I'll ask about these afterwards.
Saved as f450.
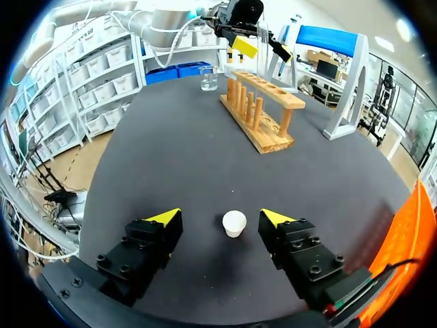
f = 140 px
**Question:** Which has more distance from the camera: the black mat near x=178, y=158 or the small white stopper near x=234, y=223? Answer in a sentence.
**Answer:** The black mat is more distant.

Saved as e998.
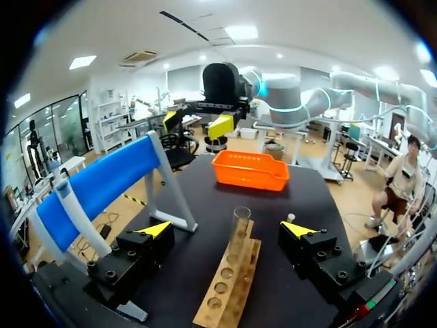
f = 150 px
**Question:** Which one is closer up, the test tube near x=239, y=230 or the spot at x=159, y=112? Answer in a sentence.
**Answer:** The closer one is the test tube near x=239, y=230.

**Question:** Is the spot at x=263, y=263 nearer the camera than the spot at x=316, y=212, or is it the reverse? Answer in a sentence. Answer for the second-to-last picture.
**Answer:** It looks like the spot at x=263, y=263 is nearer.

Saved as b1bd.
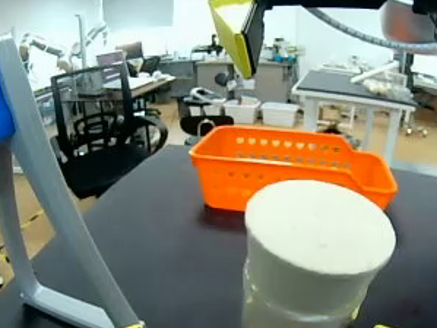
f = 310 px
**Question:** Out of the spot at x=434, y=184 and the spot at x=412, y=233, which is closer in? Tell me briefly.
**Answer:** Looks like the spot at x=412, y=233.

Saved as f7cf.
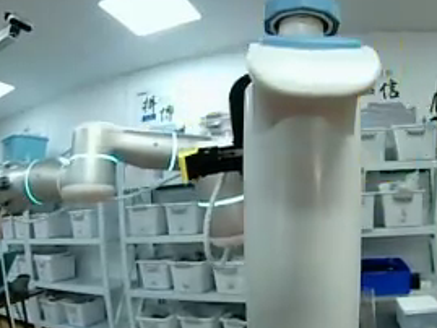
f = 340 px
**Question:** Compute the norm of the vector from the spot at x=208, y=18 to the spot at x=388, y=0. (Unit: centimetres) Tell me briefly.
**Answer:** ~140.6cm

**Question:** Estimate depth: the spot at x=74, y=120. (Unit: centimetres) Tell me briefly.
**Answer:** Looks like 377.2cm.

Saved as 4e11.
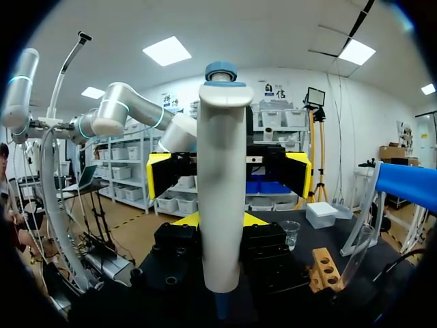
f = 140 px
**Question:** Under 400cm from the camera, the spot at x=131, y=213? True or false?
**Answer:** True

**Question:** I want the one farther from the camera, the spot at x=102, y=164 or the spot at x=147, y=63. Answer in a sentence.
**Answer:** That's the spot at x=102, y=164.

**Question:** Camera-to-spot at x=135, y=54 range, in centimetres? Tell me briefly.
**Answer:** Roughly 154.2cm.

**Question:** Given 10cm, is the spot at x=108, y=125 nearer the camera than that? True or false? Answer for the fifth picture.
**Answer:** False

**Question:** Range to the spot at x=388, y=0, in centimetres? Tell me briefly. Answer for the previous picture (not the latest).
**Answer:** Roughly 215.9cm from the viewpoint.

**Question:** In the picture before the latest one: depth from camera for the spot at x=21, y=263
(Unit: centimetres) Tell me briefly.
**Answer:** Close to 327.9cm.

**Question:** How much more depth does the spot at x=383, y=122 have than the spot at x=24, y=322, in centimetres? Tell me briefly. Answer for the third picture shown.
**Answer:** Around 374.2cm, I think.

